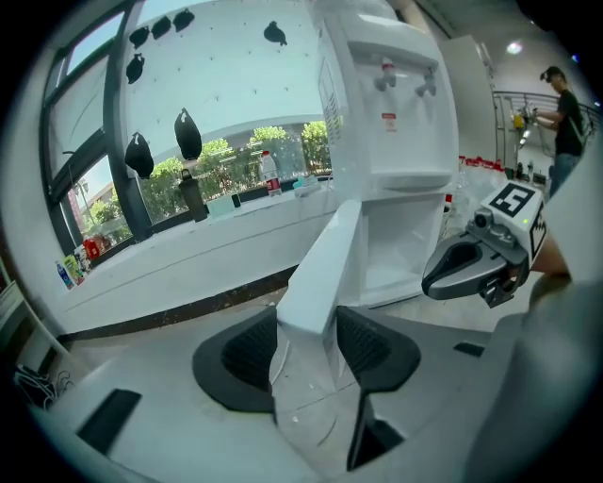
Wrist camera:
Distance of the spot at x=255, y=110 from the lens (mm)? 590 mm.
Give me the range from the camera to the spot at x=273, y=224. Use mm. 528 mm.
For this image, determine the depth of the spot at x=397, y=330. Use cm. 5.0 cm.
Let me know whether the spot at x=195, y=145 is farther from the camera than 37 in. No.
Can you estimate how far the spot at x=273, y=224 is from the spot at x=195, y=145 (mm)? 607 mm.
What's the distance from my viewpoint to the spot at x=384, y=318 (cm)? 6.3 cm.
